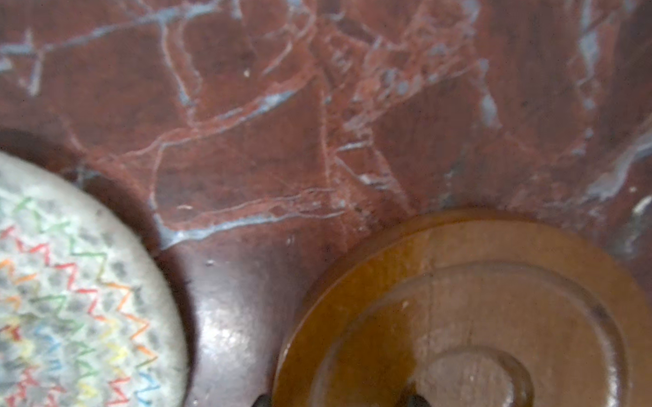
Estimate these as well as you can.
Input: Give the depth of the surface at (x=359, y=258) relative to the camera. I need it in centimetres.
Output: 7.7
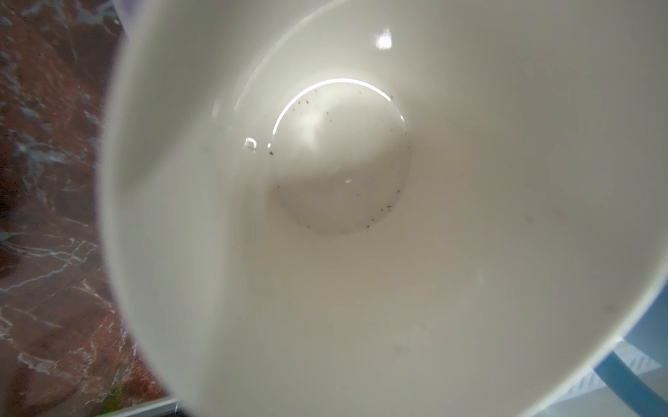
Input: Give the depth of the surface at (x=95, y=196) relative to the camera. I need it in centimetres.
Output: 10.3
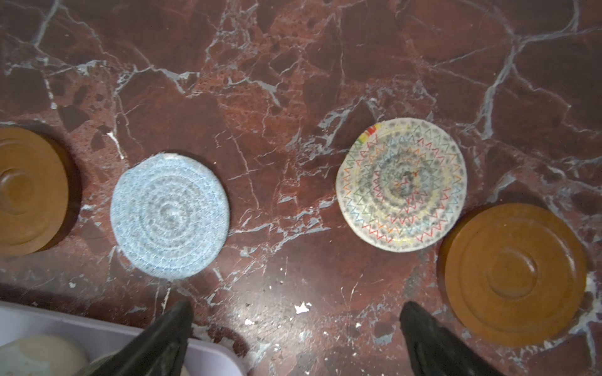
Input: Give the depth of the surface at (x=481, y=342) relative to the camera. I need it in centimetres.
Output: 18.4
